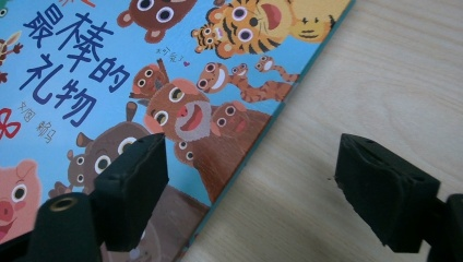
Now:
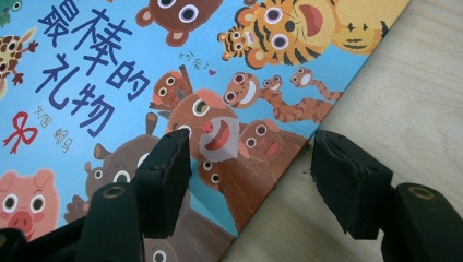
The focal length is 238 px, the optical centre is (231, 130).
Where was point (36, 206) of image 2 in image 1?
[17, 196]
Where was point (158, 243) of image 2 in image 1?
hidden
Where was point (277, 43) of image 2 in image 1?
[243, 36]
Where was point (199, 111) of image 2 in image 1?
[175, 98]
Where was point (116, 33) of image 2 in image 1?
[98, 33]
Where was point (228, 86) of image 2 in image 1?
[201, 75]
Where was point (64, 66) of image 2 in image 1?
[49, 64]
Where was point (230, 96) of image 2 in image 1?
[203, 83]
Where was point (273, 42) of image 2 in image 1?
[239, 35]
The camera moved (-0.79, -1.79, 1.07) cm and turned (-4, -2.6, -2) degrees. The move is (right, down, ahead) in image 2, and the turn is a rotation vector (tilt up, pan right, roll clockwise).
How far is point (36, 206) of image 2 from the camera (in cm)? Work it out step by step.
Match in image 1: (17, 196)
Lens distortion: small
Corrected for the turn = (17, 196) rotated by (4, 2.6, 2) degrees = (37, 169)
Disparity in y = 169 − 206 = -37 px
Pixels from centre = 169 − 130 = 39 px
Depth = (focal length × move down − pixels from centre × move ahead) ÷ disparity = (238 × (-1.79) − 39 × 1.07) ÷ (-37) = (-426.02 − 41.73) ÷ (-37) = -467.75 ÷ (-37) = 12.6 cm
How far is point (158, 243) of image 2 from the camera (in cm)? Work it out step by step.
Match in image 1: hidden, so can't triangulate
Depth ≈ 9.4 cm
